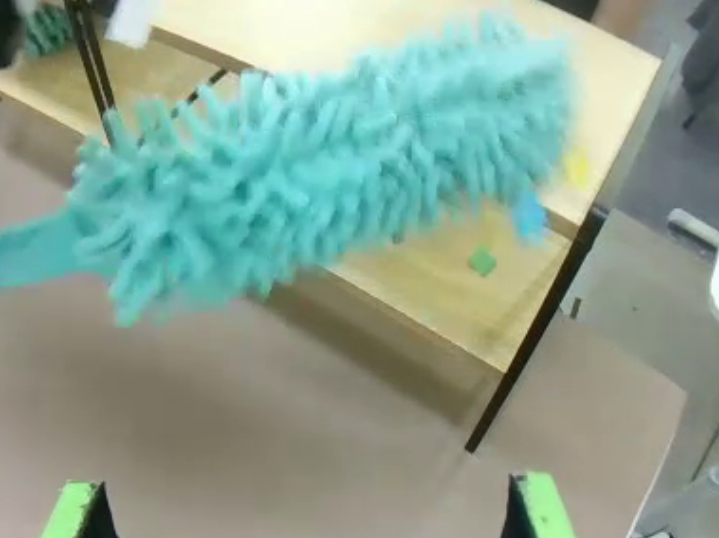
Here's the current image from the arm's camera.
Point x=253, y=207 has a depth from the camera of 31.4 centimeters.
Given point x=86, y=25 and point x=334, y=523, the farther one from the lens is point x=334, y=523.
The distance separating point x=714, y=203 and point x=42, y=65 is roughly 203.0 centimeters.
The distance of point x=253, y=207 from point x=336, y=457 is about 37.9 centimeters.
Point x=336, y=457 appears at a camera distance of 63.1 centimeters.
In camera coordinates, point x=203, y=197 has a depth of 30.7 centimeters.
